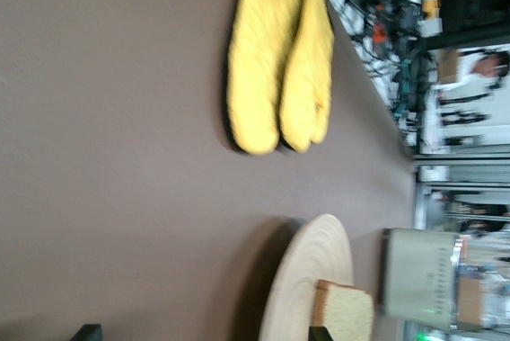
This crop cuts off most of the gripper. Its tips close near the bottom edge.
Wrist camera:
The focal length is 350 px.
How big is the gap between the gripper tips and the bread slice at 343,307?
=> 343mm.
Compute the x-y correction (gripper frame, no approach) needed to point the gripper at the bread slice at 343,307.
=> 160mm right / 103mm down.
